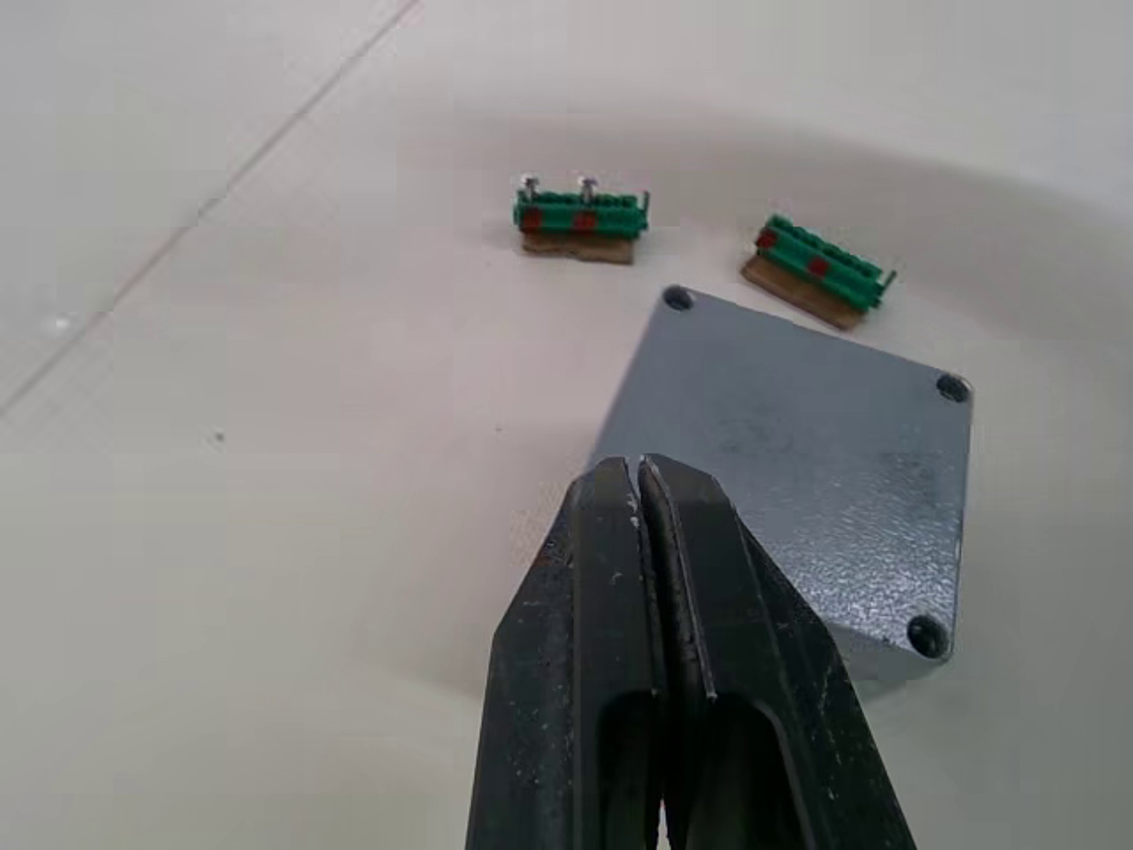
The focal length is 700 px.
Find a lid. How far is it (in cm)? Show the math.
Location: (797, 443)
Edges: (601, 434), (960, 551)
Span in the image = √((960 - 601)² + (551 - 434)²) = 378 px
Actual span ≈ 7.3 cm
Depth = focal length · actual span / span in the image = 700 · 7.3 / 378 = 13.5 cm
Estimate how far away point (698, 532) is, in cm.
7.1
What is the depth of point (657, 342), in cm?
14.7
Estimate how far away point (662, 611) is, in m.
0.066
